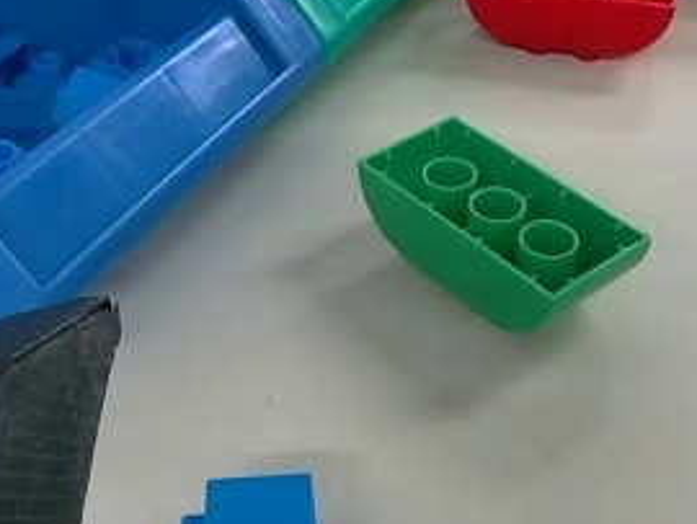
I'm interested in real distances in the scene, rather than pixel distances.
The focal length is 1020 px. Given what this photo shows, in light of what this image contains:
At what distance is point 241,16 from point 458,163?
6.4cm

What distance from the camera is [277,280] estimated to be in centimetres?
24.9

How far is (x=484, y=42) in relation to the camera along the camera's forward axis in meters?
0.33

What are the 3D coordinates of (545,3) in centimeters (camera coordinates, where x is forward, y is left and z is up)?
(30.4, -5.9, 7.7)

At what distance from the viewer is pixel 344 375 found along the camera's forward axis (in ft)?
0.73

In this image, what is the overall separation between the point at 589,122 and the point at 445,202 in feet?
0.27

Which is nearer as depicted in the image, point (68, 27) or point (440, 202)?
point (440, 202)

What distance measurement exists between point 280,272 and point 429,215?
0.05 m

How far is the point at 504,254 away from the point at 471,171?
23mm

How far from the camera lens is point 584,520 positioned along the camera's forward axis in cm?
19.2

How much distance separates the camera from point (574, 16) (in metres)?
0.30

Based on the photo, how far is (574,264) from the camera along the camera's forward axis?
8.42 inches

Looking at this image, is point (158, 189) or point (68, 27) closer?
point (158, 189)

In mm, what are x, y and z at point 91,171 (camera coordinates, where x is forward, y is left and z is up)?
(212, 53, 19)

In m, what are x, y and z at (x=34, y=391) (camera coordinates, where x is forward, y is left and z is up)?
(0.080, 0.024, -0.010)

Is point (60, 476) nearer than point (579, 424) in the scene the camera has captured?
Yes

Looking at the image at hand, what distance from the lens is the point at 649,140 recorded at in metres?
0.29

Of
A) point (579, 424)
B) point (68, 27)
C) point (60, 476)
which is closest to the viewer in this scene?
point (60, 476)

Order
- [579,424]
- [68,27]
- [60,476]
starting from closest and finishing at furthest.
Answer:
[60,476]
[579,424]
[68,27]

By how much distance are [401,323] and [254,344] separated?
0.03 meters

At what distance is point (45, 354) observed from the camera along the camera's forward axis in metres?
0.08

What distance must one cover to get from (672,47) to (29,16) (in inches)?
7.84

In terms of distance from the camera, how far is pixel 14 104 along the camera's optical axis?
277 millimetres
